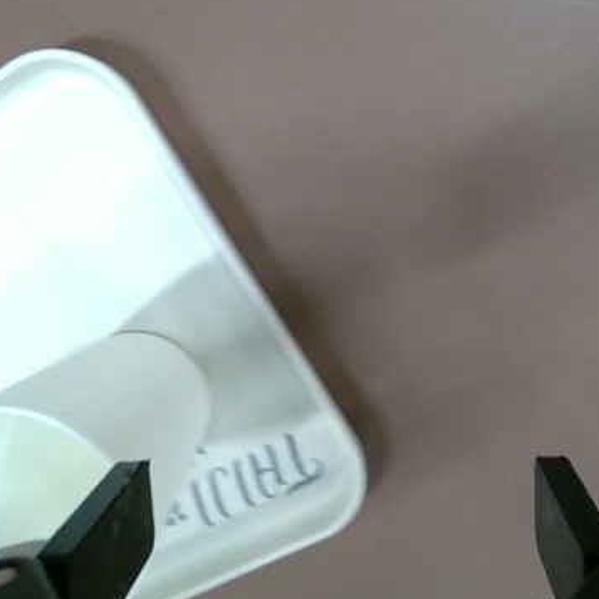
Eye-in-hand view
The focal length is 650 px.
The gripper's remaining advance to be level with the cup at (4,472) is 5.7cm.
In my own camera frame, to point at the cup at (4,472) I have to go down.
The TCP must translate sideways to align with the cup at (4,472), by 12.1cm left.
